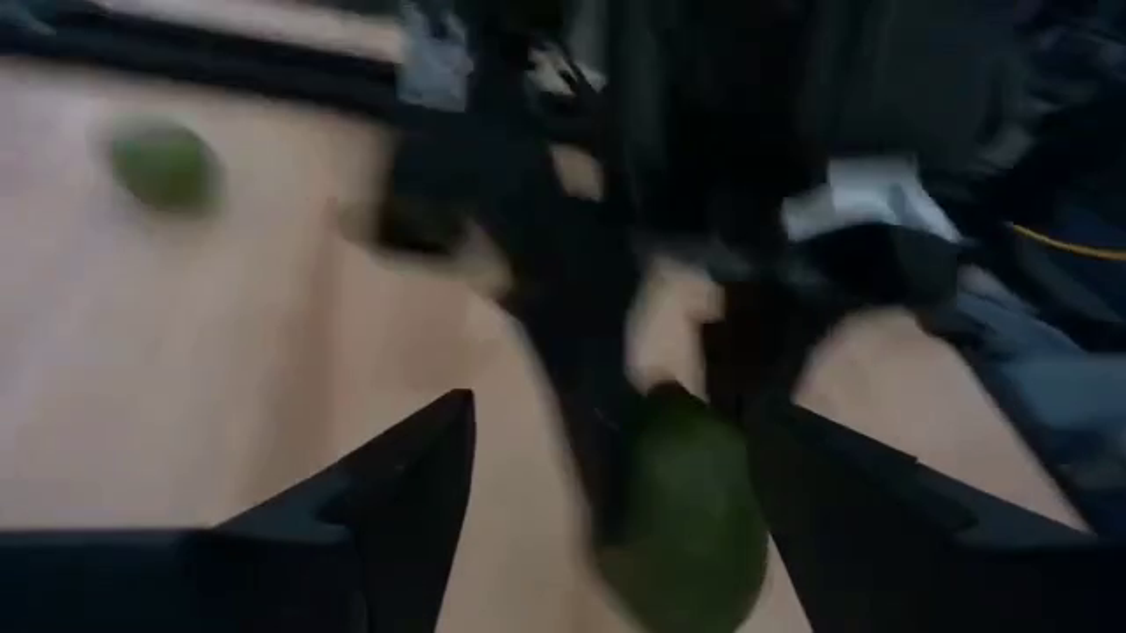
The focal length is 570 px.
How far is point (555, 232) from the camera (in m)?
0.134
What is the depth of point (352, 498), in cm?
6.5
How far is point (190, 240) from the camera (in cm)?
32.7
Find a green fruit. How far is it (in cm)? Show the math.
Pixel: (162, 157)
Edges: (162, 122), (162, 208)
Size in pixels = 208 − 122 = 86 px
Actual size ≈ 4.9 cm
Depth = focal length × actual size ÷ size in pixels = 570 × 4.9 ÷ 86 = 32.5 cm
